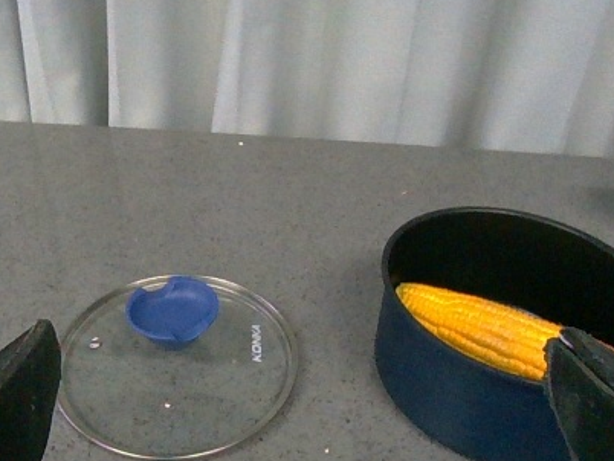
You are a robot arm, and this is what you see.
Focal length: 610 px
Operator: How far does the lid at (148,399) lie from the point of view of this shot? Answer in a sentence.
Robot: The lid at (148,399) sits about 39.2cm away.
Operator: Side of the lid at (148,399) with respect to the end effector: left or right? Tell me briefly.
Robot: Left!
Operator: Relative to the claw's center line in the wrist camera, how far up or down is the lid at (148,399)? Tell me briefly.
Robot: 22.8cm down.
